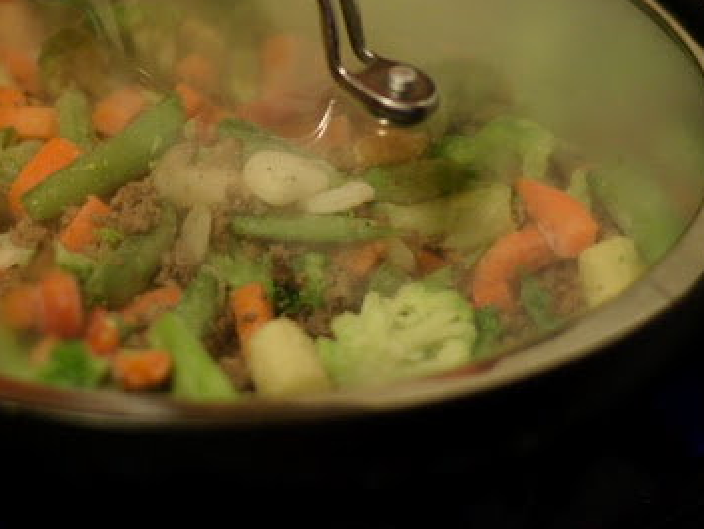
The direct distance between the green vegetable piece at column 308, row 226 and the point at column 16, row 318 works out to 8.2 cm.
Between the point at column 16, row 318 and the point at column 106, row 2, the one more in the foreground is the point at column 16, row 318.
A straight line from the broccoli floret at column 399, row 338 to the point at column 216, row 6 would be 15.6 cm long.
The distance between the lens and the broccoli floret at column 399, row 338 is 41.6 cm.
